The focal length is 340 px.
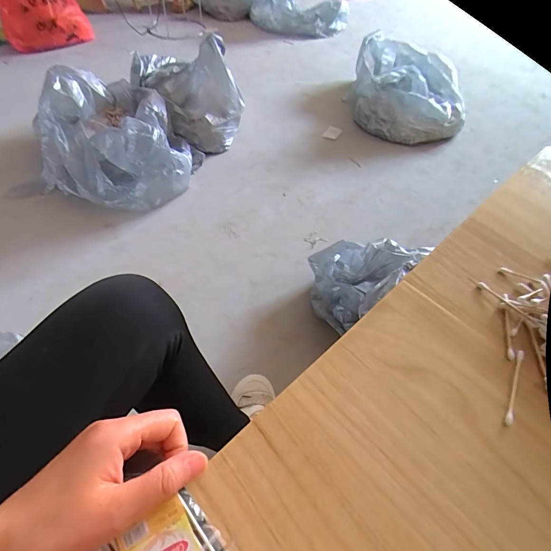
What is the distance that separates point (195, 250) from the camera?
1.019m

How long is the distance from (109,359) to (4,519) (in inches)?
5.22

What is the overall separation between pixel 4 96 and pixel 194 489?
2.005 m

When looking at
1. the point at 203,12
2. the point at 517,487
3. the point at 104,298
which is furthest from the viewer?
the point at 203,12

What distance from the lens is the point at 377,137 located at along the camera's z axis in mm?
1431

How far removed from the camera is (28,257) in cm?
101.0

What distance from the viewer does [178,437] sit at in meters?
0.238

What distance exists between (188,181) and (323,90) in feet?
2.882

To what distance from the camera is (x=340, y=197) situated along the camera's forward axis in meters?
1.213

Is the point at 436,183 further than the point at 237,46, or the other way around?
the point at 237,46

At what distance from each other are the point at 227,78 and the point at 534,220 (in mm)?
1143

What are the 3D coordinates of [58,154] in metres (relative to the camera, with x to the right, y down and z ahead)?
(-0.681, -0.381, 1.072)

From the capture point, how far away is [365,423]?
0.255 m

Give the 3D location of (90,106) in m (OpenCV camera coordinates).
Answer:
(-0.623, -0.570, 1.153)

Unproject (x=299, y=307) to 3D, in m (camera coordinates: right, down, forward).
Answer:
(0.064, 0.086, 0.917)

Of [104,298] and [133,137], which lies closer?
[104,298]

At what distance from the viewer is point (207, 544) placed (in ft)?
0.673

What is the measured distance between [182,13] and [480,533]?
2.597 metres

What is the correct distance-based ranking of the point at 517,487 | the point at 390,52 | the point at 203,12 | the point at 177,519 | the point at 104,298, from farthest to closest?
the point at 203,12
the point at 390,52
the point at 104,298
the point at 517,487
the point at 177,519

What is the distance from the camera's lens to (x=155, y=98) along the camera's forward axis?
1191mm

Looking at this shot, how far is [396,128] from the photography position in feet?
4.532

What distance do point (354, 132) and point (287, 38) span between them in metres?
1.070

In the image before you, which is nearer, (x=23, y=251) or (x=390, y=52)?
(x=23, y=251)
